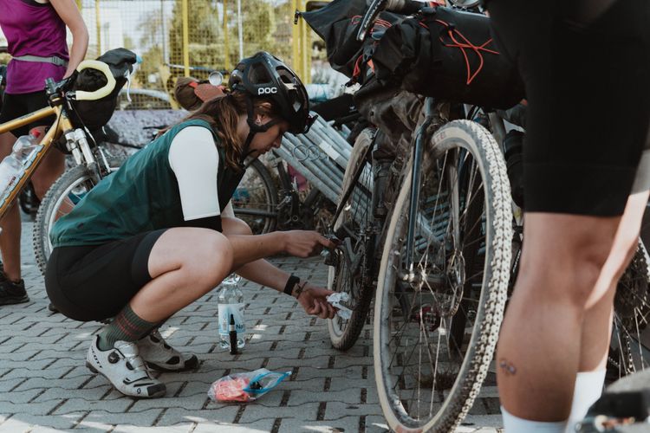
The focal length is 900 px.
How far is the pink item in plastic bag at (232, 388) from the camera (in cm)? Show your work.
Edges: (208, 394), (250, 394)
Physical span ≈ 16.1 cm
Apparent span = 250 - 208 = 42 px
Depth = focal length · physical span / apparent span = 900 · 16.1 / 42 = 345.0 cm
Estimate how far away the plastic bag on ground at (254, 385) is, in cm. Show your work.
Edges: (207, 391), (290, 375)
Physical span ≈ 32.0 cm
Apparent span = √((290 - 207)² + (391 - 375)²) = 85 px
Depth = focal length · physical span / apparent span = 900 · 32.0 / 85 = 338.8 cm
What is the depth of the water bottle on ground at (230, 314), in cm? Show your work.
Edges: (230, 275), (233, 354)
Physical span ≈ 37.6 cm
Apparent span = √((233 - 230)² + (354 - 275)²) = 79 px
Depth = focal length · physical span / apparent span = 900 · 37.6 / 79 = 428.4 cm
